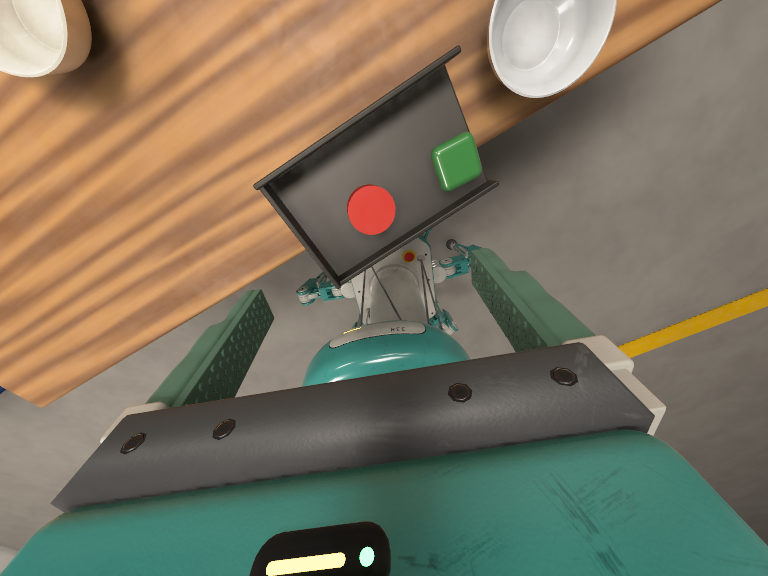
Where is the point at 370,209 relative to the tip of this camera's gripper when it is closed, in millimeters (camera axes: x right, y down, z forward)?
(-6, -84, 153)

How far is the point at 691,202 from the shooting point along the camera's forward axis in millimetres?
1204

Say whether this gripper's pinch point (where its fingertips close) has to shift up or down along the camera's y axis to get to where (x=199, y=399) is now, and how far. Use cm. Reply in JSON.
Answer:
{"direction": "down", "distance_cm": 3.8}

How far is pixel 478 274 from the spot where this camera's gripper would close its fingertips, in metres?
0.057

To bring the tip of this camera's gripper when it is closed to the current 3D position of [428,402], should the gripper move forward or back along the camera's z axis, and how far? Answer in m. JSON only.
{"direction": "back", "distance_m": 0.096}

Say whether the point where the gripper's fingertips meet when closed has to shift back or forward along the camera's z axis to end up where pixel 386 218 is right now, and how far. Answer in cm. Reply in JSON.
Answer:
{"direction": "forward", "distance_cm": 16.0}

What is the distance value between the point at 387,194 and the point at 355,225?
48 millimetres

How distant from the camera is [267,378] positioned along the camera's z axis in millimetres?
1618

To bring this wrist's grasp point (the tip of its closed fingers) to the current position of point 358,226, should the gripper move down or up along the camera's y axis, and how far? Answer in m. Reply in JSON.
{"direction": "up", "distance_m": 0.066}

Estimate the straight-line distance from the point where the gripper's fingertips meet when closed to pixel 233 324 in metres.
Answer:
0.066

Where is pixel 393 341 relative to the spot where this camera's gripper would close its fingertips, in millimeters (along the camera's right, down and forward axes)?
(25, 93, 335)

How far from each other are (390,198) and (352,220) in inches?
1.86

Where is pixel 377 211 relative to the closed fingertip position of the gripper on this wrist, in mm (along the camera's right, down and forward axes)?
(2, -82, 155)

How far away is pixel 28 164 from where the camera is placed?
36.9 centimetres

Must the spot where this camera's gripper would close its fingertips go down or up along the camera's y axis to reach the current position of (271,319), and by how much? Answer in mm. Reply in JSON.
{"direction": "down", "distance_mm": 19}

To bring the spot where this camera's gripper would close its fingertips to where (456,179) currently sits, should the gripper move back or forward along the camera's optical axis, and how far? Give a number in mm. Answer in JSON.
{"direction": "forward", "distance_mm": 157}

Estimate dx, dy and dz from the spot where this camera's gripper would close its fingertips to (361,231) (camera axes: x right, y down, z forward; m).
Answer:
(-0.016, -0.061, 0.161)

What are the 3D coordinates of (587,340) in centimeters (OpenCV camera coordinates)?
(5.6, 1.4, 7.8)

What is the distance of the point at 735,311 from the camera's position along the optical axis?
1497 mm

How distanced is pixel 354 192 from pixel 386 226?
0.050 m
